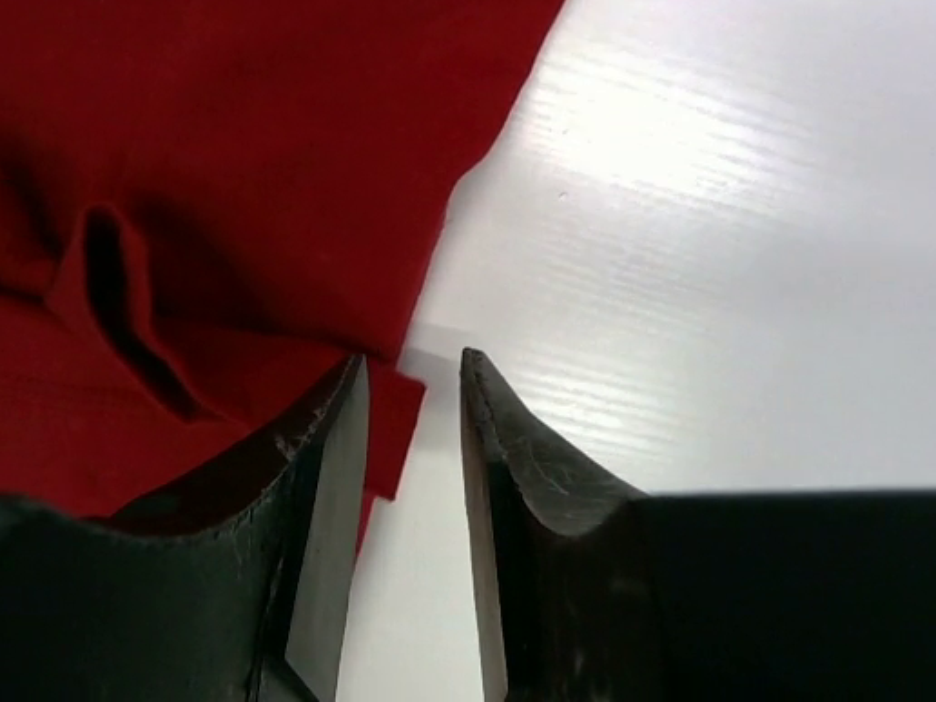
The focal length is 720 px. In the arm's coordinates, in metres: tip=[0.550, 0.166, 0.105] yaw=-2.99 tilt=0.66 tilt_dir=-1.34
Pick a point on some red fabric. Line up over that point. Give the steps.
Red fabric: pixel (184, 77)
Where the gripper would land: (435, 290)
Error right in the picture ≈ -0.062 m
Error up in the picture ≈ 0.061 m
Picture right, in the arm's axes = (cos(yaw), sin(yaw)) = (cos(-2.99), sin(-2.99)) = (-0.989, -0.151)
Picture up, in the arm's axes = (-sin(yaw), cos(yaw)) = (0.151, -0.989)
Move = error right × picture right + error up × picture up = -0.062 × (-0.989, -0.151) + 0.061 × (0.151, -0.989) = (0.071, -0.051) m
New position = tip + move = (0.550, 0.166) + (0.071, -0.051) = (0.621, 0.115) m
Length of the move = √(0.071² + (-0.051)²) = 0.087 m
Lined up already (within 0.02 m)? 0.087 ≥ 0.02, so no
